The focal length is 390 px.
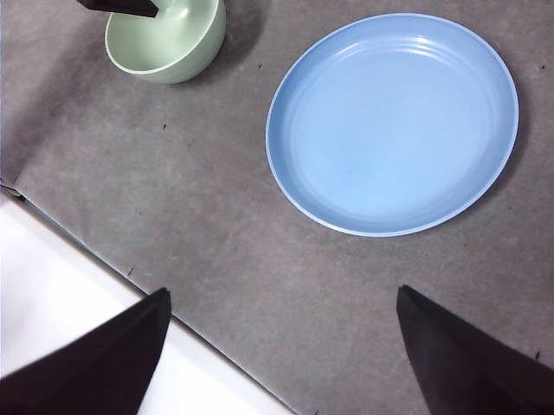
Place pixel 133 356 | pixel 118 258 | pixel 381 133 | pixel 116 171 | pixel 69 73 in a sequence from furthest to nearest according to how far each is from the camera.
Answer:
pixel 69 73, pixel 116 171, pixel 118 258, pixel 381 133, pixel 133 356

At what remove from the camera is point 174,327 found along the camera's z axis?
35.4cm

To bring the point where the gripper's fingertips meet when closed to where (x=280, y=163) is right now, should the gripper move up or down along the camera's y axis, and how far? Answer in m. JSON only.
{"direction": "up", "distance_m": 0.068}

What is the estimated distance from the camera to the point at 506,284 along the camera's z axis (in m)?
0.281

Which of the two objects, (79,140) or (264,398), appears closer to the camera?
(264,398)

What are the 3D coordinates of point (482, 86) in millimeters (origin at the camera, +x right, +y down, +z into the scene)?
(159, -97, 315)

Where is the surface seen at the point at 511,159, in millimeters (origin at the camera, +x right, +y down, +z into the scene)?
(176, -36, 304)

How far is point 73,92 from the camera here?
0.491m

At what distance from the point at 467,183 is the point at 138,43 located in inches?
15.00

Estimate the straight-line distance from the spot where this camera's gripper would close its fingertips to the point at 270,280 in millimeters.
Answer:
219

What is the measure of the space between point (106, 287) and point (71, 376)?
34.6cm

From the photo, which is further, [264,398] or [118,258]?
[118,258]

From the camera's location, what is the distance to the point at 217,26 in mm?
398

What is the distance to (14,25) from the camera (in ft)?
1.898

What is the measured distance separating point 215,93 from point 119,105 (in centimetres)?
12.6

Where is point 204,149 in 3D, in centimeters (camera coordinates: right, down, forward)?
(-8.1, -5.9, 40.1)

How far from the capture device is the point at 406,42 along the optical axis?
0.350m

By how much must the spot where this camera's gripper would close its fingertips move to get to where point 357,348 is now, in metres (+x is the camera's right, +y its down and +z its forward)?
(0.055, 0.080, 0.177)

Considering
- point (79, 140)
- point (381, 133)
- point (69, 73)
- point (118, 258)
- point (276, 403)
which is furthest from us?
point (69, 73)

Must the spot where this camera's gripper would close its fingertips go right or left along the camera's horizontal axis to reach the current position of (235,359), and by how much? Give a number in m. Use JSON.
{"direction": "left", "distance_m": 0.041}

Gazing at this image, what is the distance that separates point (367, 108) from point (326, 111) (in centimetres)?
3.7

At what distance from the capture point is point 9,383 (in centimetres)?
7.2

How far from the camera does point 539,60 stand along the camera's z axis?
319 mm

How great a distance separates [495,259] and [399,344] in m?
0.094

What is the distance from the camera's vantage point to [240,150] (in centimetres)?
38.7

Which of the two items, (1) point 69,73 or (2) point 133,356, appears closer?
(2) point 133,356

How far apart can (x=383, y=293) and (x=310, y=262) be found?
2.55 inches
